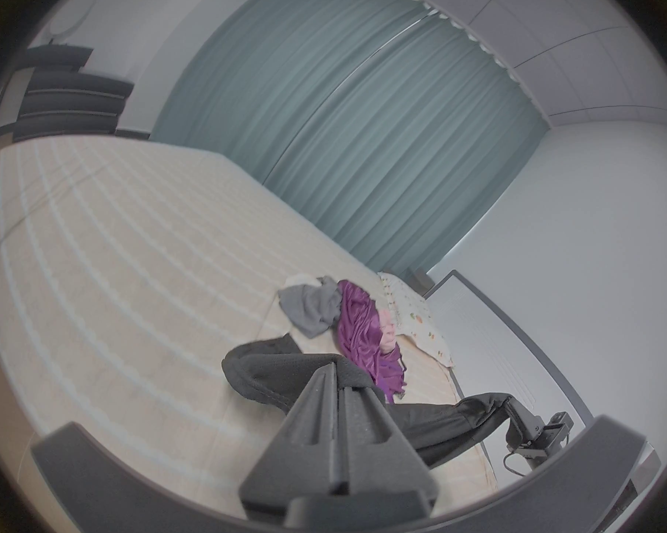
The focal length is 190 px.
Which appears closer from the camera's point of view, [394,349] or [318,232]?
[394,349]

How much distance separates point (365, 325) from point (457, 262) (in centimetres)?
136.9

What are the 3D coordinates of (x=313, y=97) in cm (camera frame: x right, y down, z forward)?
(-17.3, -138.9, 126.4)

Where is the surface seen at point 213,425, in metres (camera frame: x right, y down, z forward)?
(-0.166, 0.216, 0.186)

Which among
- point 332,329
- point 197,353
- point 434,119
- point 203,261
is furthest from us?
point 434,119

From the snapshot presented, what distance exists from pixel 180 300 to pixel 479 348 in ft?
4.053

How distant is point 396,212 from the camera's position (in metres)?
1.574

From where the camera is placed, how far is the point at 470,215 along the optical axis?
4.955 feet

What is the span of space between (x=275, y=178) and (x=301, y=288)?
1.372m

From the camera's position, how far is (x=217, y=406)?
0.210m

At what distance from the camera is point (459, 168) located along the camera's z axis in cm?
136.5

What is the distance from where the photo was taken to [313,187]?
1549 mm

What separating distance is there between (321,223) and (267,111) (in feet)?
3.647

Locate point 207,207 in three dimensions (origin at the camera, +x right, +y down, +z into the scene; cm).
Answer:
(-43.6, -20.5, 57.8)

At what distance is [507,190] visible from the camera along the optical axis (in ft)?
4.347

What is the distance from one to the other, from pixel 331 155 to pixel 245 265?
132.2cm

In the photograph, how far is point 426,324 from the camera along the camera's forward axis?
2.960 ft

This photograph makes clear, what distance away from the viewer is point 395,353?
0.592 m

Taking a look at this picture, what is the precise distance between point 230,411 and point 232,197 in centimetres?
82.9

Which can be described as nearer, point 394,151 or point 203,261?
point 203,261

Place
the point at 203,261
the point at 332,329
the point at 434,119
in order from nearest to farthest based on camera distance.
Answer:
the point at 203,261 < the point at 332,329 < the point at 434,119

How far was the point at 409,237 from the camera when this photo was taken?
1.653 metres
